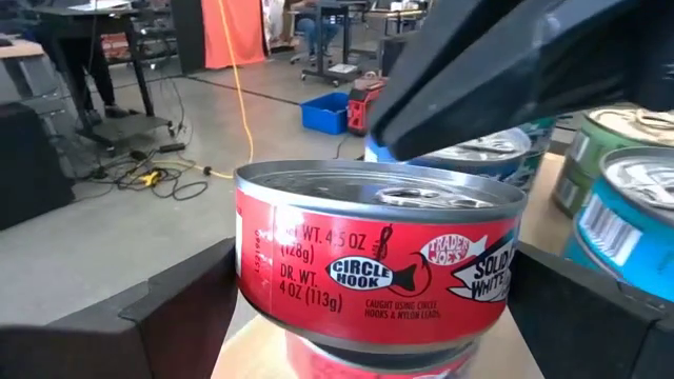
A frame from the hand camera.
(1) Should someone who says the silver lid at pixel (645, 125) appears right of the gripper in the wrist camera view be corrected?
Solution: no
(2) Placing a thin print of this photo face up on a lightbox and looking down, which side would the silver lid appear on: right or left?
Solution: right
